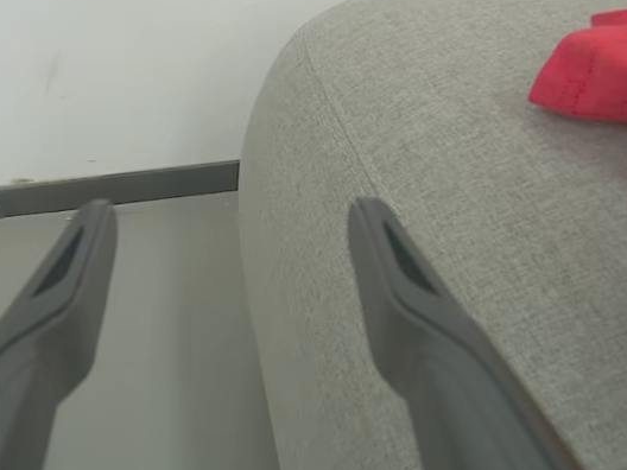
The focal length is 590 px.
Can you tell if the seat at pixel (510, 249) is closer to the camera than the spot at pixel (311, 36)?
yes
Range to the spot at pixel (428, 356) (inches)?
Looks like 3.4 inches.
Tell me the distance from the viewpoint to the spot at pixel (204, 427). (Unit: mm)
Roughly 523 millimeters.
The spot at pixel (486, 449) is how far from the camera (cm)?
Maybe 7.4 centimeters.
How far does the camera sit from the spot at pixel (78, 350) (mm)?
Close to 84 millimeters.
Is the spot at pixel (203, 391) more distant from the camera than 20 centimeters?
yes
